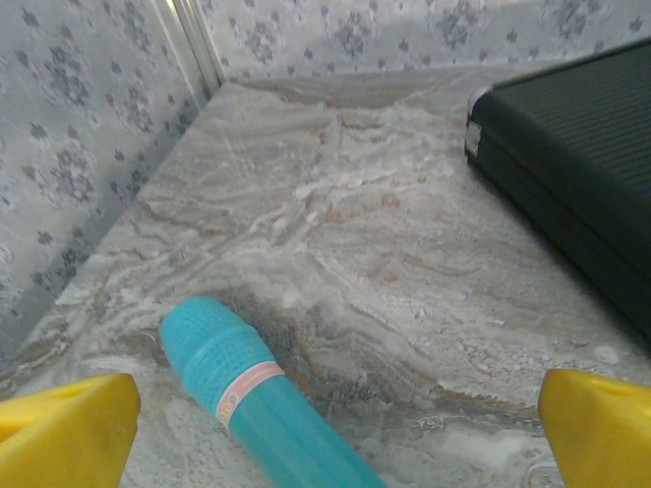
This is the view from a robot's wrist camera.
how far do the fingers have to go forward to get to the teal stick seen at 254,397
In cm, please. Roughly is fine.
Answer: 6cm
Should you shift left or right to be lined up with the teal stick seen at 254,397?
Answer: Left
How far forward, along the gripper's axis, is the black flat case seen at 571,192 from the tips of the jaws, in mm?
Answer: 130mm
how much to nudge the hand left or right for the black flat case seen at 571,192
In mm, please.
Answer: Right: 123mm
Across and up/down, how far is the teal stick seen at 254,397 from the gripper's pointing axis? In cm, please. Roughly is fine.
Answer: Left: 4cm, then down: 7cm
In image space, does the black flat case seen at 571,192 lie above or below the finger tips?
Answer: Above
